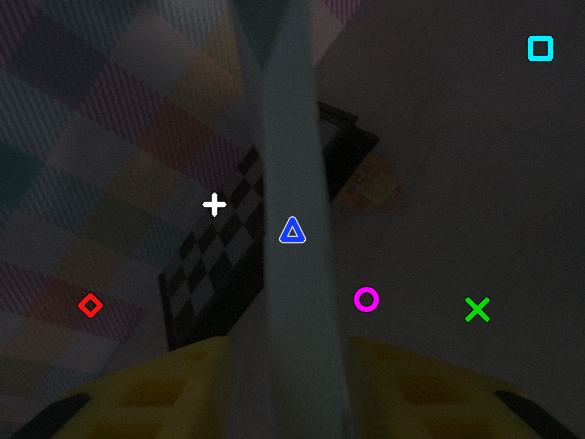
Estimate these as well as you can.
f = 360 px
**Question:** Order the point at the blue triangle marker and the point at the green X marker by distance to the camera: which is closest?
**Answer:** The point at the blue triangle marker.

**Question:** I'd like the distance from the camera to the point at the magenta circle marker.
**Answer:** 31.6cm.

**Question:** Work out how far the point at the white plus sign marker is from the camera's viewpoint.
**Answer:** 54.2cm.

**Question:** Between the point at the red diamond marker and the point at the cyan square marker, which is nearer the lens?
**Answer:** The point at the cyan square marker.

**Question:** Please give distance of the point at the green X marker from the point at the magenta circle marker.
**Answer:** 9.4cm.

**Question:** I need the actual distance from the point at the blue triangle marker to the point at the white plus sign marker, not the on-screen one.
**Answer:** 47.8cm.

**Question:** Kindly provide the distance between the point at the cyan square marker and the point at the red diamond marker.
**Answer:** 72.1cm.

